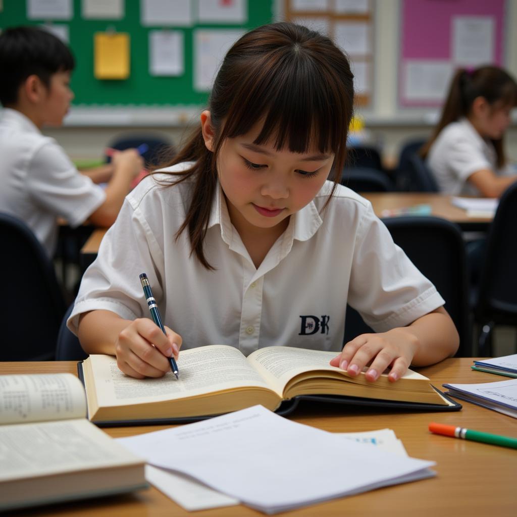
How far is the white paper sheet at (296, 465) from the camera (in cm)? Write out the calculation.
Opposite edges: (121, 440), (432, 473)
Actual span: about 32.1 cm
Span in pixels = sqrt((432 - 121)^2 + (473 - 440)^2) = 313 px
Focal length: about 690 px
Distance = focal length * actual span / span in pixels = 690 * 32.1 / 313 = 70.8 cm
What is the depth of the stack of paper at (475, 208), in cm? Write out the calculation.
Opposite edges: (452, 202), (498, 205)
Actual span: about 17.3 cm
Span in pixels = sqrt((498 - 452)^2 + (205 - 202)^2) = 46 px
Distance = focal length * actual span / span in pixels = 690 * 17.3 / 46 = 259.5 cm
